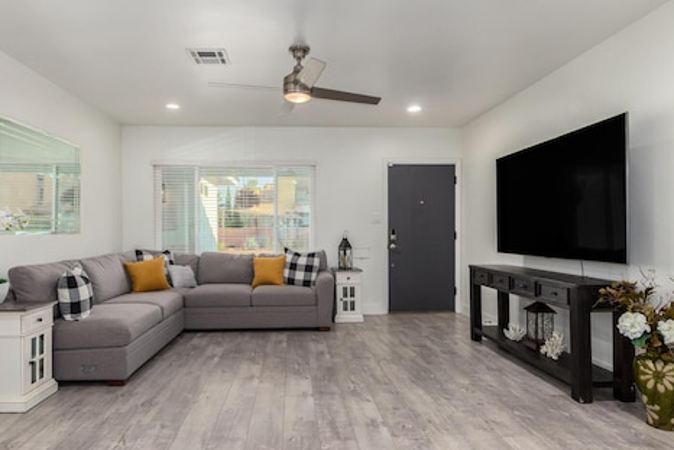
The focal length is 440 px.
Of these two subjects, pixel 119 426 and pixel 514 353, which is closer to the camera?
pixel 119 426

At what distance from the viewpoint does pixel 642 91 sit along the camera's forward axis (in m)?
3.15

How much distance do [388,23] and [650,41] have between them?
66.6 inches

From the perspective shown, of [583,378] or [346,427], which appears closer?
[346,427]

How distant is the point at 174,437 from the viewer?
2.32 m

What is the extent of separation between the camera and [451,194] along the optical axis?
607 cm

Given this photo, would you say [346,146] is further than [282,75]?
Yes

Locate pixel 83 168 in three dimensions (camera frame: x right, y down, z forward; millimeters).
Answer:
(-2714, -601, 4539)

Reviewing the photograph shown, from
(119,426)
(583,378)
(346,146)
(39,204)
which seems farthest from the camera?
(346,146)

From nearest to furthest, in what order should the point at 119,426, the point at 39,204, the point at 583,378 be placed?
the point at 119,426, the point at 583,378, the point at 39,204

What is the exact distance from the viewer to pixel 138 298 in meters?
4.15

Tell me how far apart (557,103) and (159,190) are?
457 cm

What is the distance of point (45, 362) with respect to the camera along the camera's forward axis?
288 cm

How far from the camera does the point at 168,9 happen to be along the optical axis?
2.67 meters

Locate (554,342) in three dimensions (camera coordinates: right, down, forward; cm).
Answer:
(163, 89, 349)

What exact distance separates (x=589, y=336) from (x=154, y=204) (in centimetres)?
490

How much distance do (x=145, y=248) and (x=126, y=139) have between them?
144cm

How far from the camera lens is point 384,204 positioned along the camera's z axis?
595 centimetres

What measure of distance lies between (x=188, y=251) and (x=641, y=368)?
4.77 metres

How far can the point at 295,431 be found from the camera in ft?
7.98

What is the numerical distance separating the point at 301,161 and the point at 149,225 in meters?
2.15

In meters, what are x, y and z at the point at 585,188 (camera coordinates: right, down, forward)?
(1.74, -0.25, 3.31)

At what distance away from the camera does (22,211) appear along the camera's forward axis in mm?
3409
